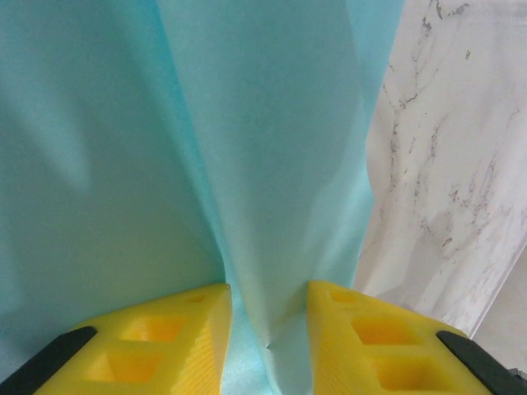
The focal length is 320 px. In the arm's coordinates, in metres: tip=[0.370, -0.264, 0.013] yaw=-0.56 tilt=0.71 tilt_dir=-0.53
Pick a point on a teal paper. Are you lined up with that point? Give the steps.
Teal paper: pixel (184, 136)
Spot straight below the gripper: (260, 291)
Error right in the image ≈ -0.017 m
Error up in the image ≈ 0.052 m
Image right, in the arm's axes = (cos(yaw), sin(yaw)) = (cos(-0.56), sin(-0.56)) = (0.847, -0.531)
Image up, in the arm's axes = (-sin(yaw), cos(yaw)) = (0.531, 0.847)
Move = error right × image right + error up × image up = -0.017 × (0.847, -0.531) + 0.052 × (0.531, 0.847) = (0.013, 0.053) m
Goal = tip + move = (0.370, -0.264) + (0.013, 0.053) = (0.383, -0.211) m
Length of the move = √(0.013² + 0.053²) = 0.055 m
Lined up (within 0.02 m)? 0.055 ≥ 0.02, so no
